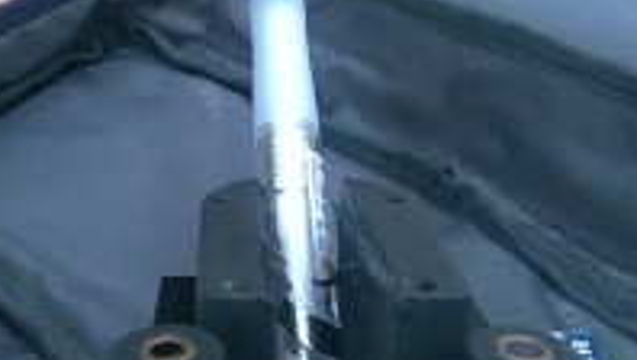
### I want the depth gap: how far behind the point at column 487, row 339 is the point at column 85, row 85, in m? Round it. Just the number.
0.13

